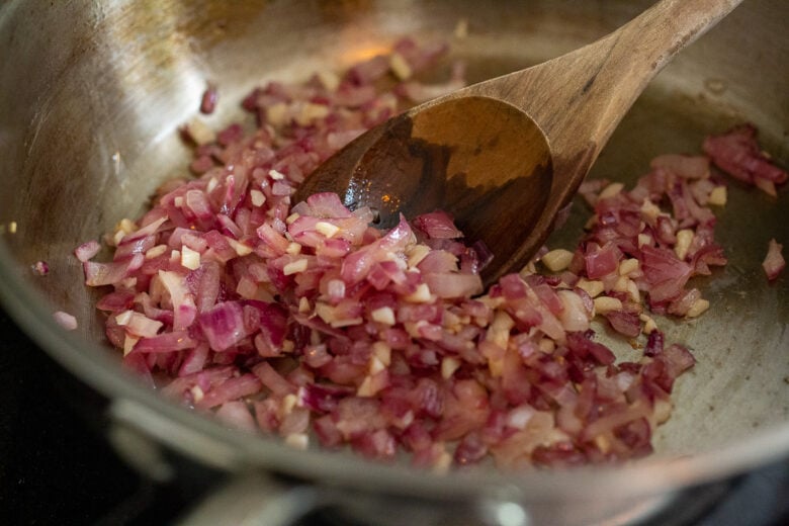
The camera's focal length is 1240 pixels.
object length the sauteed onion pile: 18 cm
camera-to-sauteed onion pile distance: 31 cm
